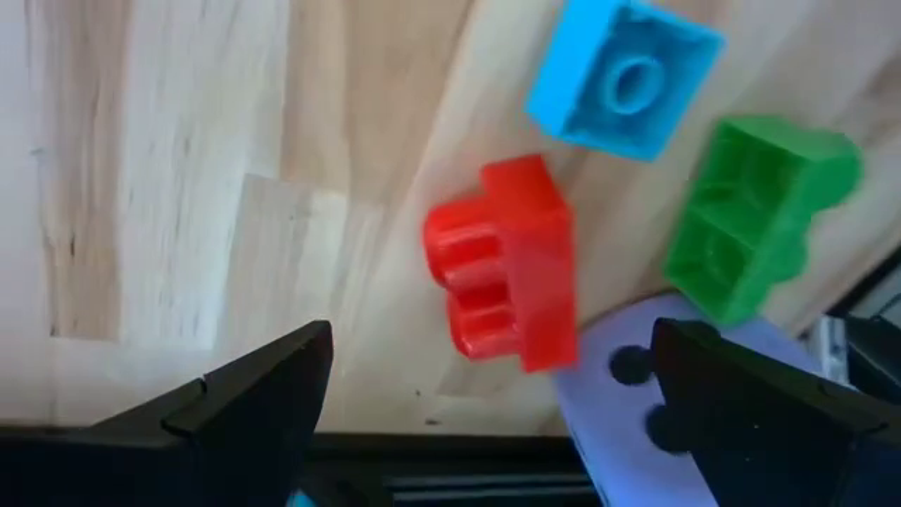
Scanning this photo from bottom to top, which of the blue block at (629,57) or the green block at (780,171) do you reach last?
=> The blue block
Switching this landscape shot to portrait by rotating it 90 degrees to the right, is the red block at (496,234) above or below the green block at (780,171)?
=> Above
Imagine a barrier running down the left edge of the frame. Which would be nearer to it sideways, the blue block at (629,57) or the green block at (780,171)?
=> The blue block
